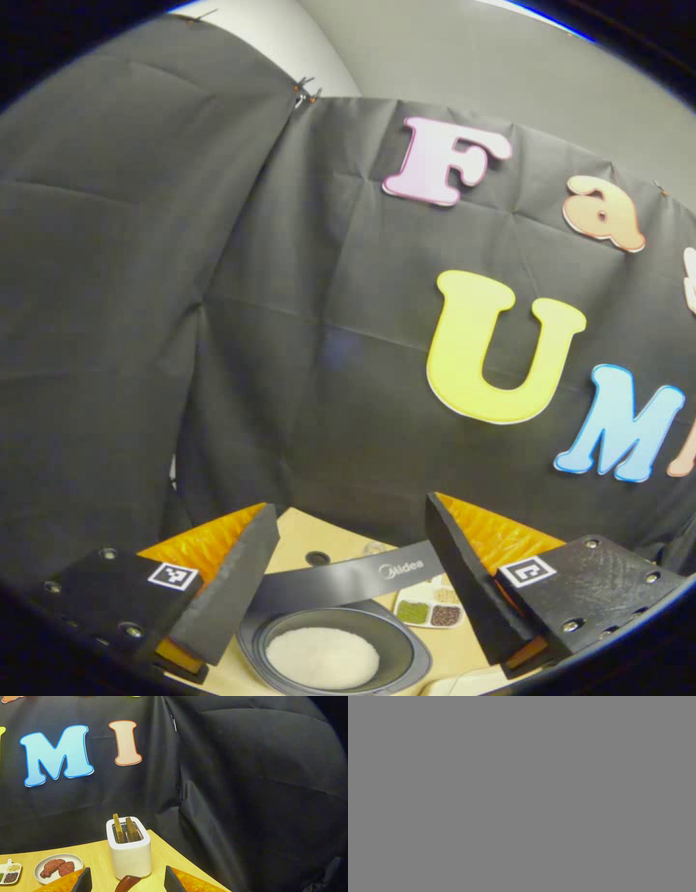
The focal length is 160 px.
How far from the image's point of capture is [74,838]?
1.988 feet

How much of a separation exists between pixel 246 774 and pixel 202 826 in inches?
15.98

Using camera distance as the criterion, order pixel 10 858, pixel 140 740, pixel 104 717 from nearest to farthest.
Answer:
pixel 10 858 < pixel 104 717 < pixel 140 740

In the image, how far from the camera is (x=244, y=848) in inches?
27.27

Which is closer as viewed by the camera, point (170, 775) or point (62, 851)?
point (62, 851)

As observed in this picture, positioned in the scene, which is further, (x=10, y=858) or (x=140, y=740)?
(x=140, y=740)

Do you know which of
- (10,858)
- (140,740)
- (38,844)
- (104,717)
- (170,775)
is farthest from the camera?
(170,775)

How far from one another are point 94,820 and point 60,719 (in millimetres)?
631

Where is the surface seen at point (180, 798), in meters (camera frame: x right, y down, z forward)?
(0.044, 0.029, 0.952)

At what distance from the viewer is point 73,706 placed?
538mm

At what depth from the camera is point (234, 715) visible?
0.625 m

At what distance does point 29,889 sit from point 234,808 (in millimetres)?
959

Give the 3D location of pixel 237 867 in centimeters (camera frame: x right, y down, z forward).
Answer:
(39.2, 43.2, 69.8)

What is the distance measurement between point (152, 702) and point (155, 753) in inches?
17.03

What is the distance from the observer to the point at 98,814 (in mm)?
687

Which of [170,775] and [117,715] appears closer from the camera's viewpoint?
[117,715]

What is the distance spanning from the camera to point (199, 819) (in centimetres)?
86.0

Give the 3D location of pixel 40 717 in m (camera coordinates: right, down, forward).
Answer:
(-0.595, -0.468, 0.428)

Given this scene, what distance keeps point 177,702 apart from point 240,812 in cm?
82.3

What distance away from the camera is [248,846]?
676 mm

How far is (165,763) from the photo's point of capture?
901mm

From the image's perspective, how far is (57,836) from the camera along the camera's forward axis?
54.7 centimetres

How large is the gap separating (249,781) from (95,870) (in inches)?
30.28
